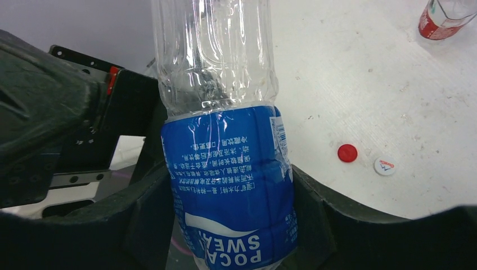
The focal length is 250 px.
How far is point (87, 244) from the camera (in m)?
0.054
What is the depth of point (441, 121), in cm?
37.3
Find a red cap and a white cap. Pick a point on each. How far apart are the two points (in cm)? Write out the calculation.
Red cap: pixel (346, 151), depth ≈ 41.8 cm
White cap: pixel (385, 163), depth ≈ 38.7 cm
Offset in the image plane ≈ 5.1 cm
Depth offset = 41.8 - 38.7 = 3.1 cm
Total distance = √(offset in the image plane² + depth offset²) = √(5.1² + 3.1²) = 6.0 cm
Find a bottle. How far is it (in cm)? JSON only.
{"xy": [223, 132], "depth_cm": 9.7}
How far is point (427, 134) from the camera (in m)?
0.379
